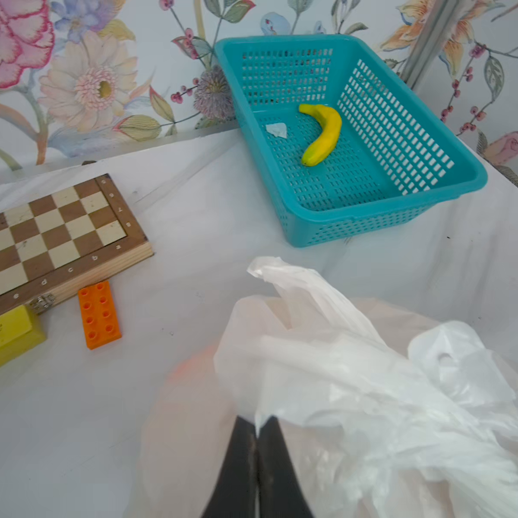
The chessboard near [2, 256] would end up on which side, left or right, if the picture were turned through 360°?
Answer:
left
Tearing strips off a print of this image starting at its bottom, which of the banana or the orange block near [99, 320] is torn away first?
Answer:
the orange block
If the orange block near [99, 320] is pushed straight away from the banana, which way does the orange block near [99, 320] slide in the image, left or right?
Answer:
left
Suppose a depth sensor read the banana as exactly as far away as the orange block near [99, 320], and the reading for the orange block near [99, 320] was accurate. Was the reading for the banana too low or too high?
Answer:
too low
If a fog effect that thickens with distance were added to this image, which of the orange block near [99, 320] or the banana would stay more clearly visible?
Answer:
the orange block
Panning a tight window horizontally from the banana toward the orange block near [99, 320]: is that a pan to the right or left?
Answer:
left
